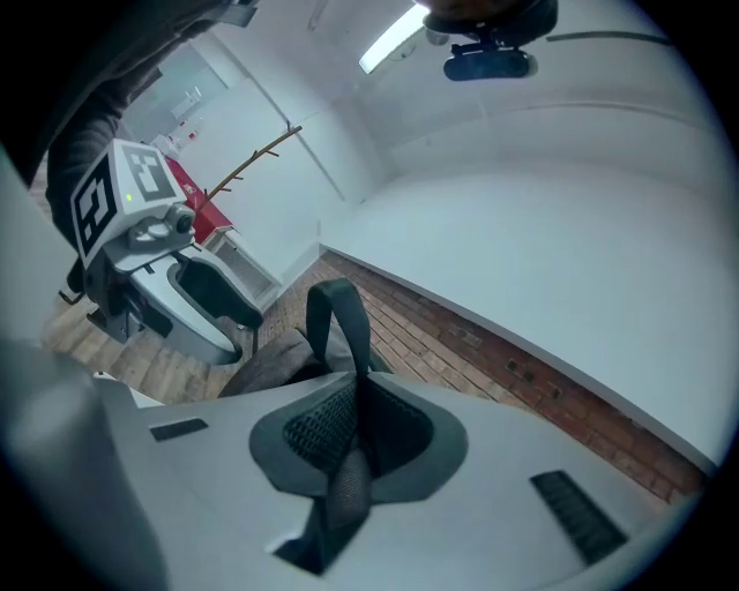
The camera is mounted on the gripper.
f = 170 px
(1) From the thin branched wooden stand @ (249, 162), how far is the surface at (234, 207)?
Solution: 1.23 metres
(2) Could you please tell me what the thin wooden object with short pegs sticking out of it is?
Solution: It looks like a wooden coat stand.
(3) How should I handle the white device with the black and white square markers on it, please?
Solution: Hold it gently by its body, and avoid knocking its camera or covering and scratching the markers.
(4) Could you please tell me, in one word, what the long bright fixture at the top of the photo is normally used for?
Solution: Lighting
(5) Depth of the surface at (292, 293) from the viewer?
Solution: 1.97 metres
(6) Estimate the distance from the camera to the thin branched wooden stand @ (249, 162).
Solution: 0.84 metres
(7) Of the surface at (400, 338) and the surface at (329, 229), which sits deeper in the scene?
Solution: the surface at (329, 229)
